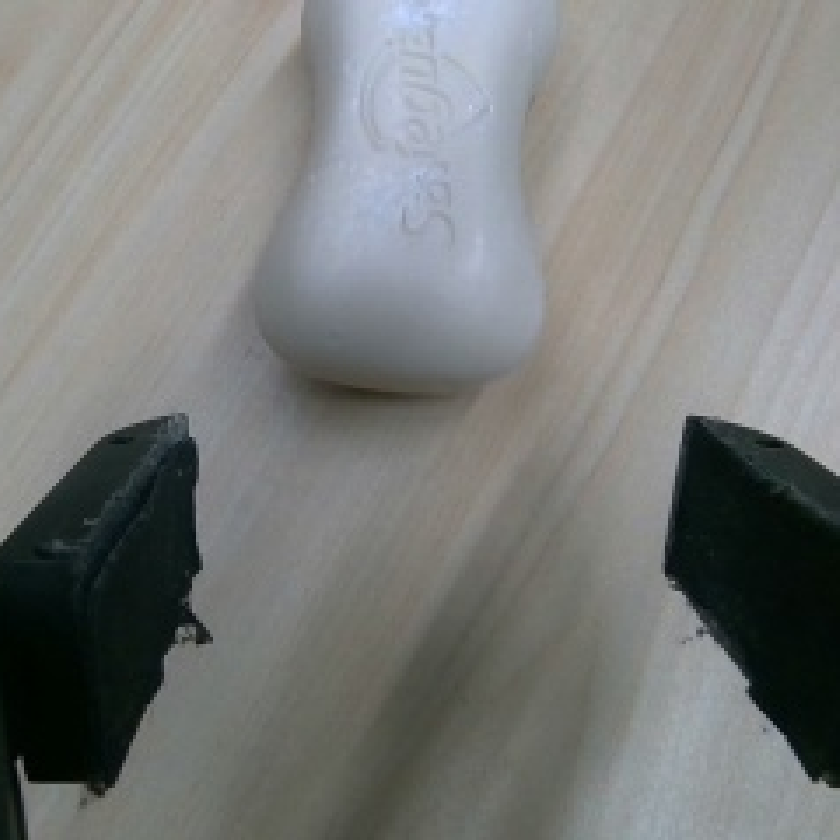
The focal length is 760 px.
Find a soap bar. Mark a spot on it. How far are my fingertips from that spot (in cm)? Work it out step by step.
Where the fingertips would meet: at (432, 470), depth ≈ 11.4 cm
Soap bar: at (414, 194), depth ≈ 12.6 cm
Forward = object depth − fingertip depth = 12.6 − 11.4 = 1.2 cm
Right of the fingertips ≈ -0.2 cm
Down from the fingertips ≈ -4.5 cm
Straight-line distance = √(forward² + right² + down²) = √(1.2² + (-0.2)² + (-4.5)²) = 4.7 cm
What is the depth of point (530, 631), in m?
0.137
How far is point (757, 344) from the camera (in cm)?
14.8
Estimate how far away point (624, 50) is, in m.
0.168
